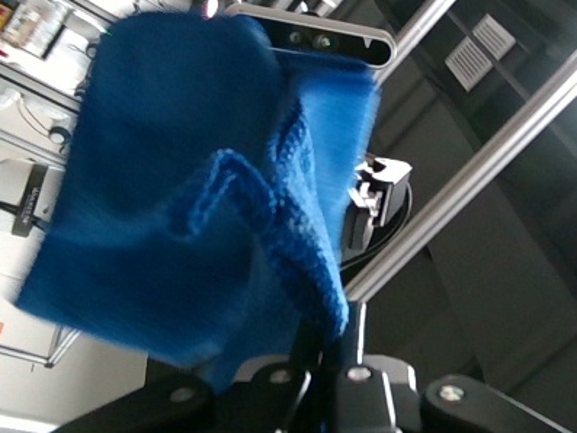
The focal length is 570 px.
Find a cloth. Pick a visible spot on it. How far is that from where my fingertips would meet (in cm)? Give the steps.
Where the fingertips would meet: at (332, 354), depth: about 16.4 cm
Cloth: at (191, 247), depth: about 15.9 cm
Forward = object depth - fingertip depth = 15.9 - 16.4 = -0.5 cm
Right of the fingertips: about -4.0 cm
Down from the fingertips: about -3.2 cm
Straight-line distance = sqrt(forward^2 + right^2 + down^2) = sqrt((-0.5)^2 + (-4.0)^2 + (-3.2)^2) = 5.1 cm
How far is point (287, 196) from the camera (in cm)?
13.4
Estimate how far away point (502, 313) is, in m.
2.529
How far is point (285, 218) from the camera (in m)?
0.130
